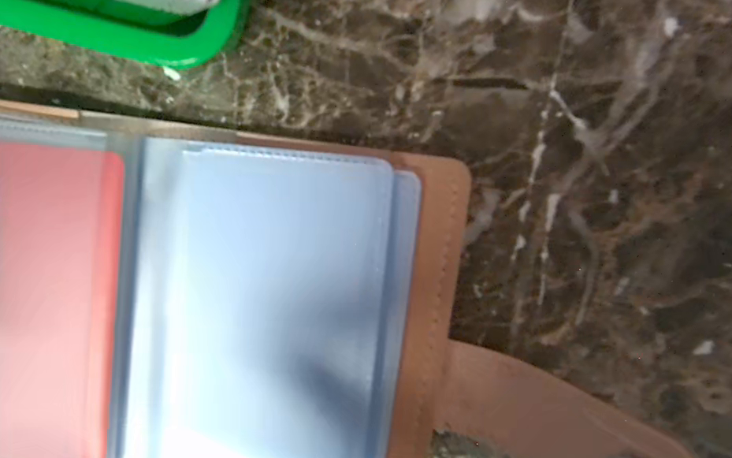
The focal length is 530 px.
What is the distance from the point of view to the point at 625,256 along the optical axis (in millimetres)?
141

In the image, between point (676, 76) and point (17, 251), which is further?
point (676, 76)

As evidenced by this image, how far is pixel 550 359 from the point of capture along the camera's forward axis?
14.3 centimetres

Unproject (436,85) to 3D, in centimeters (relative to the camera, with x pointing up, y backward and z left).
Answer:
(3.3, -13.7, -1.6)

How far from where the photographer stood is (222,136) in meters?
0.135

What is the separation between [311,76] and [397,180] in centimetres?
3.4

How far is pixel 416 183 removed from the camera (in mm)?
132

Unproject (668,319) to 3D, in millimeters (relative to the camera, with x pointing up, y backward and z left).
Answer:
(-19, -143, -68)

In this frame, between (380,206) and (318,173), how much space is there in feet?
0.054

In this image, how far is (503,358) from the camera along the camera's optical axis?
0.456 feet

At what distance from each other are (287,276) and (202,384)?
0.111 ft

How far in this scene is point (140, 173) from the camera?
0.406 ft

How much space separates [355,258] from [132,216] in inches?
2.21

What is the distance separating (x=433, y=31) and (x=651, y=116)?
53 millimetres

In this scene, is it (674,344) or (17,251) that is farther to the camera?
(674,344)

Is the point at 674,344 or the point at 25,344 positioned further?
the point at 674,344

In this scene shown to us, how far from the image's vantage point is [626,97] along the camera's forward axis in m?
0.138

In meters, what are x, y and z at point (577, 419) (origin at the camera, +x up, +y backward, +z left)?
(-0.037, -0.124, -0.042)

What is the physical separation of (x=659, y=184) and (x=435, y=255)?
0.053 m

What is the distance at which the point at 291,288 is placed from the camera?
0.424 feet

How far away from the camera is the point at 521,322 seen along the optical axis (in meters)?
0.142
